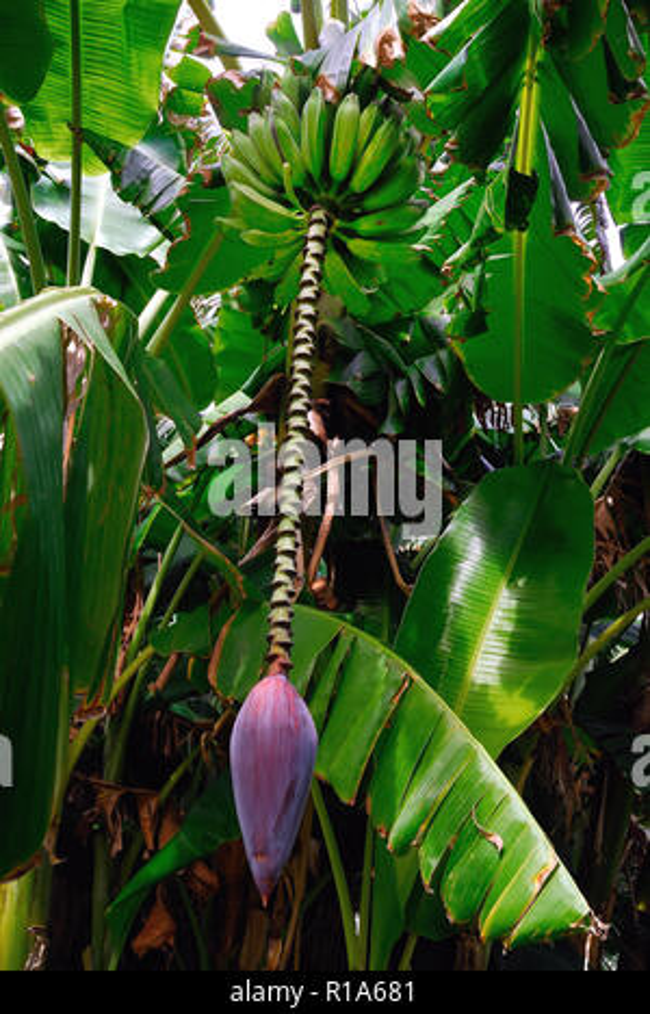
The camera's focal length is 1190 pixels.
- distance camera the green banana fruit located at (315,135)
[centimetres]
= 179
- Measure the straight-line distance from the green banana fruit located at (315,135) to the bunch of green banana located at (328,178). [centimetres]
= 7
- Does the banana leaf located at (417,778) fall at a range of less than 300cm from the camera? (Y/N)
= Y.
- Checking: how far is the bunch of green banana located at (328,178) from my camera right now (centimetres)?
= 183
